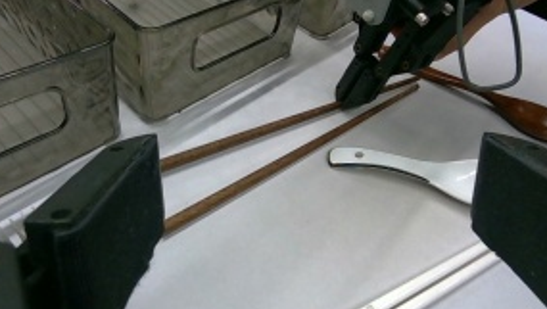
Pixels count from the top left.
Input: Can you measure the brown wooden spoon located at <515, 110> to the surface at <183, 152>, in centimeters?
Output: 27.4 cm
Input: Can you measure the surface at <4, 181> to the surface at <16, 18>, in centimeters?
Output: 14.9 cm
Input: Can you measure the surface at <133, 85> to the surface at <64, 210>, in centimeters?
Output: 21.4 cm
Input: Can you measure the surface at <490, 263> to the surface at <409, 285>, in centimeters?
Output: 5.9 cm
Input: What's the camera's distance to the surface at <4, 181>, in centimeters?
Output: 22.3 cm
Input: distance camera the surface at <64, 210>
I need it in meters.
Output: 0.067 m
